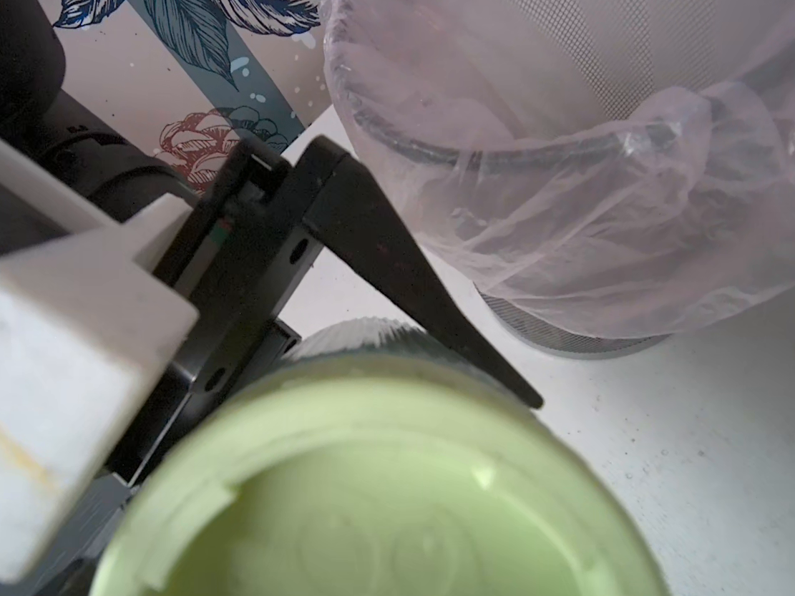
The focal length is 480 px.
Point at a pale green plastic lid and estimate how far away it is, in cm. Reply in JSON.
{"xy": [376, 569], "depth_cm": 7.0}
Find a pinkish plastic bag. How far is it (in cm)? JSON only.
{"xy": [682, 137], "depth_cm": 15.9}
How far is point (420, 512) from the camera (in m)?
0.069
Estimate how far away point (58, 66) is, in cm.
14.1
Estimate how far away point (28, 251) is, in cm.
5.6
